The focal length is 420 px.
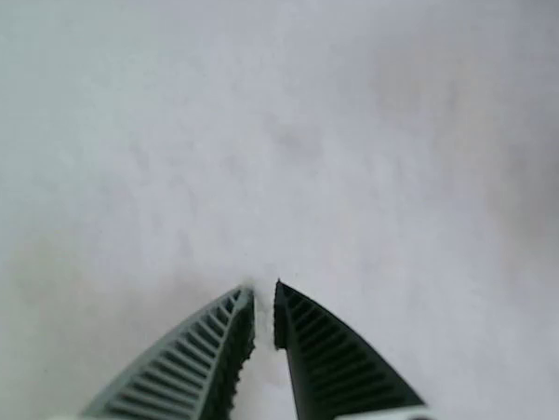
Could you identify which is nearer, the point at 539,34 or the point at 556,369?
the point at 556,369

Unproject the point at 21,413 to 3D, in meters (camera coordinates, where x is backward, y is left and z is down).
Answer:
(-0.158, 0.098, 0.078)

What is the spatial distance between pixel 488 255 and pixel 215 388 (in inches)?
4.69

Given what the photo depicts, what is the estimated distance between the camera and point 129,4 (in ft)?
0.81

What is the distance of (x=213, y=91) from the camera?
21.1 cm

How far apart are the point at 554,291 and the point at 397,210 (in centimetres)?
6.3

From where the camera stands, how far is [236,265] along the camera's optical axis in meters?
0.17

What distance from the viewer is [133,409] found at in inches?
3.25

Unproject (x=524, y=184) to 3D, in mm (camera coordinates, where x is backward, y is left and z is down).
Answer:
(-171, -99, -10)

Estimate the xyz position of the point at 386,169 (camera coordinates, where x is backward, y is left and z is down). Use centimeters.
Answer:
(-18.1, -4.6, -1.7)

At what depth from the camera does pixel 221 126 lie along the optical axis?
20.2cm

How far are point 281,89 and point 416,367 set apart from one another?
0.448 ft

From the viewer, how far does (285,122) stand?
0.651 feet

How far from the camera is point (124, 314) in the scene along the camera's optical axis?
16.9cm

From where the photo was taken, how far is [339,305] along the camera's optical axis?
16.1cm

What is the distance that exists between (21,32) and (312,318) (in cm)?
25.0

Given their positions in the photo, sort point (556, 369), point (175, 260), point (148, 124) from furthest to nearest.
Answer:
point (148, 124) → point (175, 260) → point (556, 369)

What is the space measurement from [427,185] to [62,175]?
16.7 centimetres

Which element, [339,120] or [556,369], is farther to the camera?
[339,120]

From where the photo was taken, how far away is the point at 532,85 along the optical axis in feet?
0.62

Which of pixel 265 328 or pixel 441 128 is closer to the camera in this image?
pixel 265 328

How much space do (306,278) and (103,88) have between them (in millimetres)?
149

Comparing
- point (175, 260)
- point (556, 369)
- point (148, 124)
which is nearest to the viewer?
point (556, 369)
